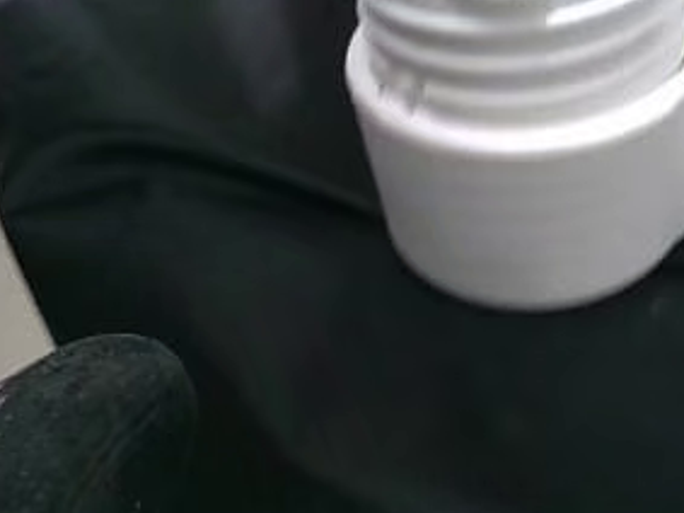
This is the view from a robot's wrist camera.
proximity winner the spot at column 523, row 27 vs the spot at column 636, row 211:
The spot at column 523, row 27.
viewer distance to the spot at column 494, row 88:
17 cm.
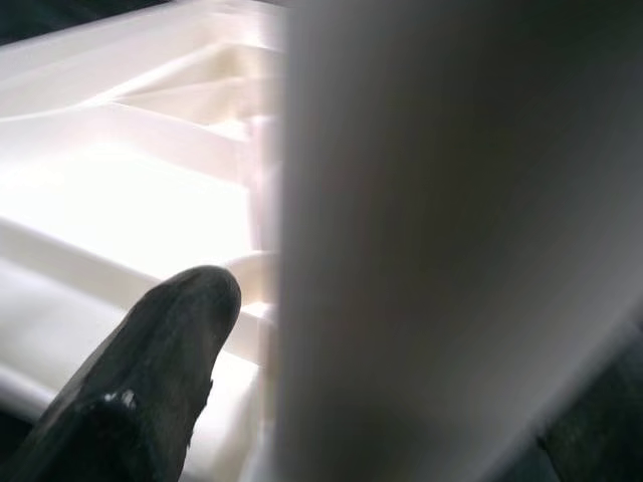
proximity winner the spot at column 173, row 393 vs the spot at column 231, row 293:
The spot at column 173, row 393.
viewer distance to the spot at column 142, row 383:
6 cm.
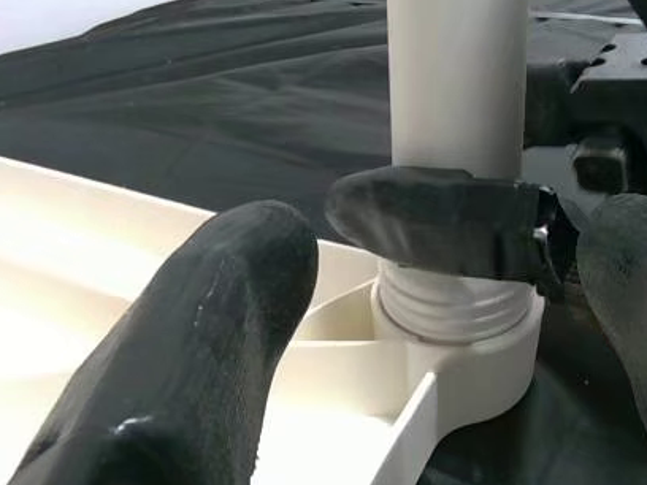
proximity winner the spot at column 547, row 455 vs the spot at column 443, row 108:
The spot at column 443, row 108.
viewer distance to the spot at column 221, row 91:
45 cm.
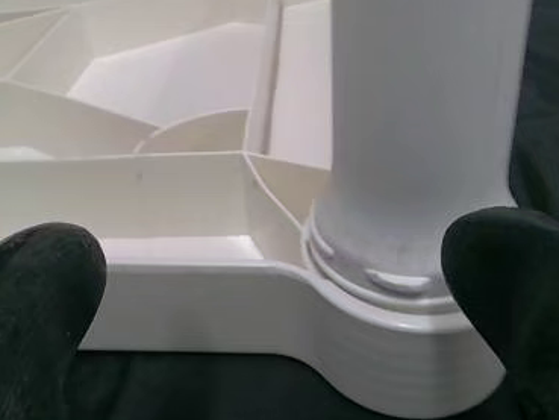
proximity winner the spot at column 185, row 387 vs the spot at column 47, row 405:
The spot at column 47, row 405.
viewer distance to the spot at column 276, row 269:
14 cm.
